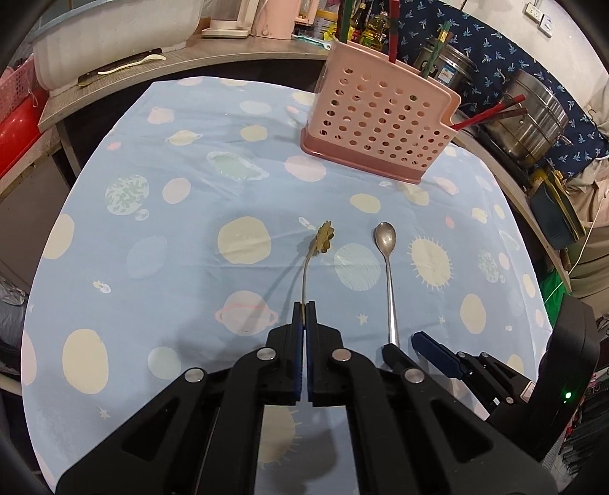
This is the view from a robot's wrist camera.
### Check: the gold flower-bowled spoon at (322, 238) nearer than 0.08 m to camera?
No.

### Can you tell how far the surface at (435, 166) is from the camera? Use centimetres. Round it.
35 cm, roughly.

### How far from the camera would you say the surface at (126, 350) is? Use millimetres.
That's 120 mm.

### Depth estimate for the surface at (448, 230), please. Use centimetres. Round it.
It's 27 cm away.

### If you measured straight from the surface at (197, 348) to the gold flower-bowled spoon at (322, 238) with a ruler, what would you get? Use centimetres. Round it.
Around 13 cm, point to point.

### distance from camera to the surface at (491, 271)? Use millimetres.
The camera is 256 mm from the surface at (491, 271).

